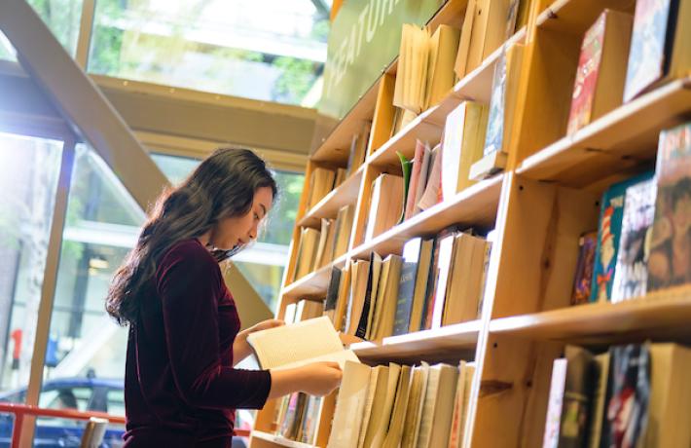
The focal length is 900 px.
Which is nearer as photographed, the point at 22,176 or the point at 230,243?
the point at 230,243

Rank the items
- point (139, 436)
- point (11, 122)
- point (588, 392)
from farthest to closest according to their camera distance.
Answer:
1. point (11, 122)
2. point (139, 436)
3. point (588, 392)

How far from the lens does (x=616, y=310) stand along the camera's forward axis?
3.92 feet

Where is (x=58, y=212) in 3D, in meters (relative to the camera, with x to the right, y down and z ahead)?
(-1.57, -0.06, 4.93)

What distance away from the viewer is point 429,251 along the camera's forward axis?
2.25 metres

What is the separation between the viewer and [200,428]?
1.99m

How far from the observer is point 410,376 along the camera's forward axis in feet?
6.87

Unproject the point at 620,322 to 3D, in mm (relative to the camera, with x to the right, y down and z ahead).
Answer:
(388, 139, 1274)

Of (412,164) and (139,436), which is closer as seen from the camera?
(139,436)

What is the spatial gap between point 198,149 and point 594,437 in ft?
13.5

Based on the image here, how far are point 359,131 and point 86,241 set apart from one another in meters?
2.25

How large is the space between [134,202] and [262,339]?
268cm

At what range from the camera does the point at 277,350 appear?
2236 millimetres

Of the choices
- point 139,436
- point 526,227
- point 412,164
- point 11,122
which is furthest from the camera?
point 11,122

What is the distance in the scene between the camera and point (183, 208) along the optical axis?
6.82 ft

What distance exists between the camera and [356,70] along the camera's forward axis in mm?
3336

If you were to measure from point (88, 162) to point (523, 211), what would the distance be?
12.6 feet

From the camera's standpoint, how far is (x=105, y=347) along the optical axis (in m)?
5.00

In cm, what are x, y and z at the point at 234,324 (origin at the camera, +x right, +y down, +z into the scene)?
(-25, 23, 205)

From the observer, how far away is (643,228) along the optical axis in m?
1.30

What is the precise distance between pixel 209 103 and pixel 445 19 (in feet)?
9.39

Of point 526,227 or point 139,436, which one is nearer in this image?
point 526,227

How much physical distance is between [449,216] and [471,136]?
0.20 meters
